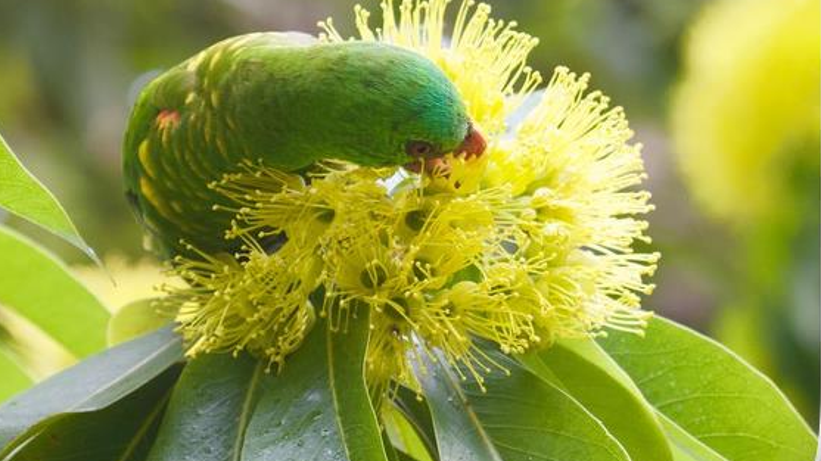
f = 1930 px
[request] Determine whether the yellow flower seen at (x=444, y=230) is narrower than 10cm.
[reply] No
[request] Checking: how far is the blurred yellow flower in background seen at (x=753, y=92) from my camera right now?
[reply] Approx. 100.8cm
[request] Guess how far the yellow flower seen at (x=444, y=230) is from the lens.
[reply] Approx. 64.4cm
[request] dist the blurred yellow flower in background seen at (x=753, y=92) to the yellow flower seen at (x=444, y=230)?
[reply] Approx. 40.9cm
